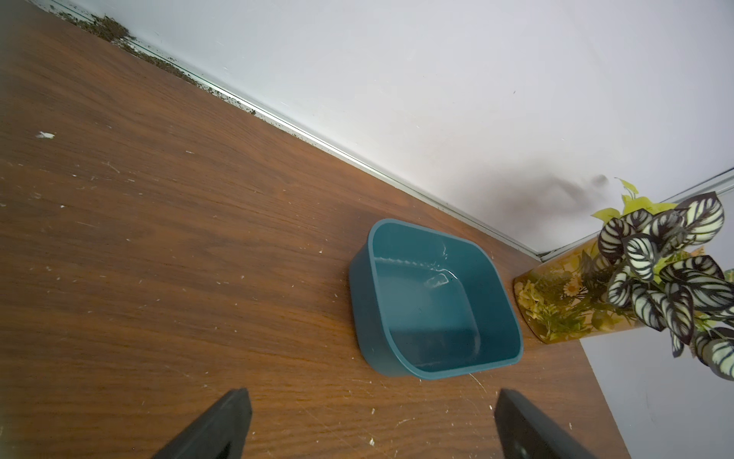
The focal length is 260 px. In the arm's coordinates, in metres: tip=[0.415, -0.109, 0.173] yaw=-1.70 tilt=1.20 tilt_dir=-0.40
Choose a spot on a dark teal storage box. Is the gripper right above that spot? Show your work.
Dark teal storage box: pixel (437, 326)
Spot straight below the gripper: (252, 426)
Error right in the picture ~ 0.218 m
Error up in the picture ~ 0.118 m
Picture right, in the arm's axes = (cos(yaw), sin(yaw)) = (cos(-1.70), sin(-1.70)) = (-0.129, -0.992)
Picture up, in the arm's axes = (-sin(yaw), cos(yaw)) = (0.992, -0.129)
Move = error right * picture right + error up * picture up = 0.218 * (-0.129, -0.992) + 0.118 * (0.992, -0.129) = (0.089, -0.231) m
Goal = tip + move = (0.415, -0.109) + (0.089, -0.231) = (0.504, -0.340) m
Distance to move = sqrt(0.089**2 + (-0.231)**2) = 0.248 m
Lined up (within 0.02 m)? 0.248 >= 0.02, so no
